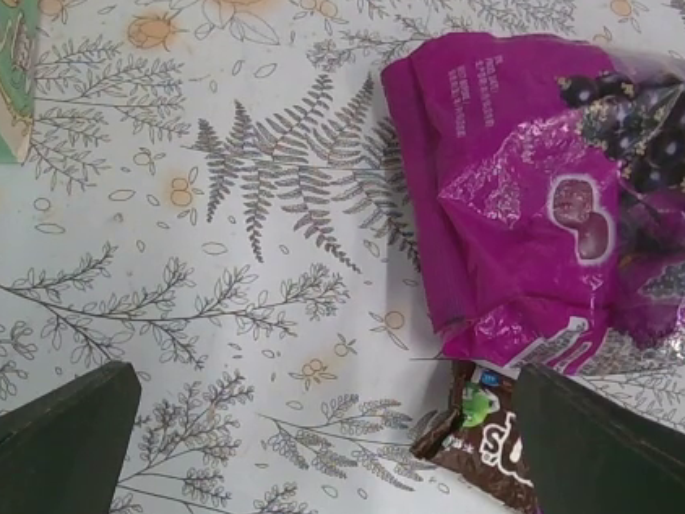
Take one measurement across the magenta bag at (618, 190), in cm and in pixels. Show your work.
Physical size ≈ 12.6 cm
Opposite edges: (612, 50), (627, 369)
Apparent size = √((627 - 612)² + (369 - 50)²) = 319 px
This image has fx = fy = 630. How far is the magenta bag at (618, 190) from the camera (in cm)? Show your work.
Depth = focal length × physical size / apparent size = 630 × 12.6 / 319 = 24.9 cm
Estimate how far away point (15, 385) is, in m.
0.238
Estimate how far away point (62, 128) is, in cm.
26.9
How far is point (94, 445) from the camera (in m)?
0.125
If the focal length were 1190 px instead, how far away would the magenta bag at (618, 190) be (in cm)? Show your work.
Depth = focal length × physical size / apparent size = 1190 × 12.6 / 319 = 47.0 cm
